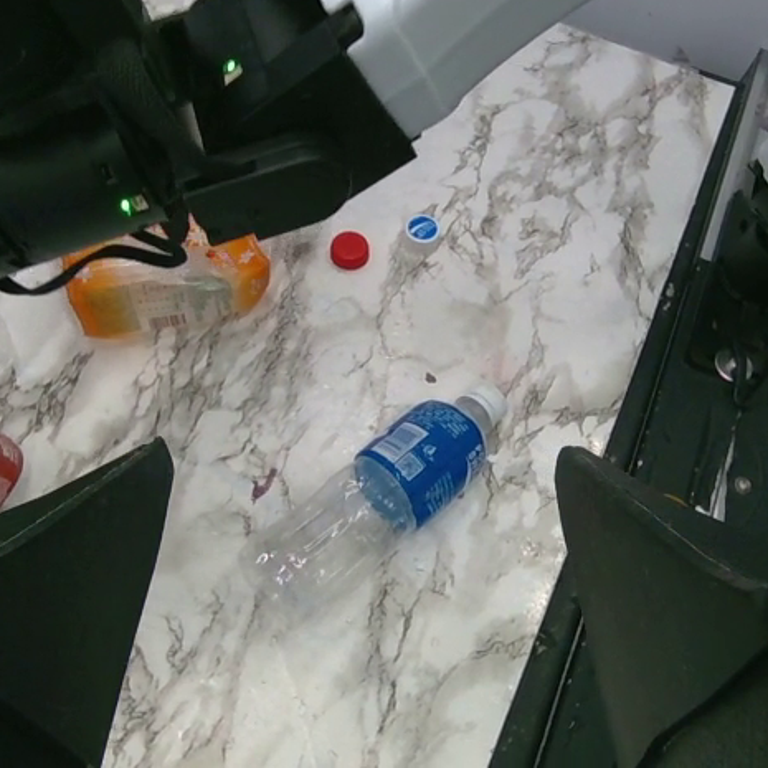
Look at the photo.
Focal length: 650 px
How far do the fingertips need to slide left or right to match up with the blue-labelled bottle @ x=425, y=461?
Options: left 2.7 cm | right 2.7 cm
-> right 2.7 cm
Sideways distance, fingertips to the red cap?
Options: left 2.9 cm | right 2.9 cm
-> left 2.9 cm
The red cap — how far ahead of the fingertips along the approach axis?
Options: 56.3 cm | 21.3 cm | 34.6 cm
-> 34.6 cm
